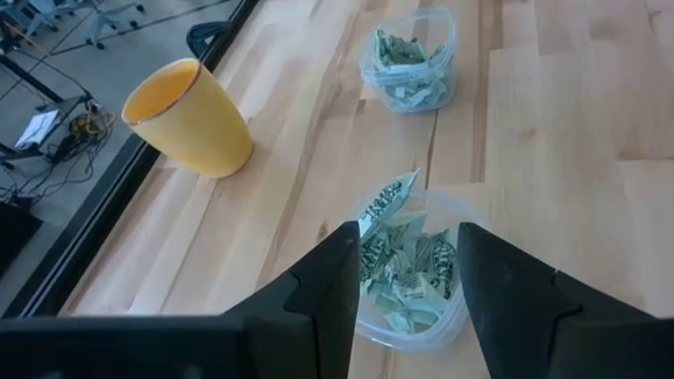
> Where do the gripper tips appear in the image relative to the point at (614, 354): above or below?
above
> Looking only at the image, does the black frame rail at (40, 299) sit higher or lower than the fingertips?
lower
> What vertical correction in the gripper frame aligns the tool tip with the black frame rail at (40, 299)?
down 18.3 centimetres
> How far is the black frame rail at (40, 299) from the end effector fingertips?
43.2 centimetres
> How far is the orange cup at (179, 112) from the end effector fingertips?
28.7 centimetres
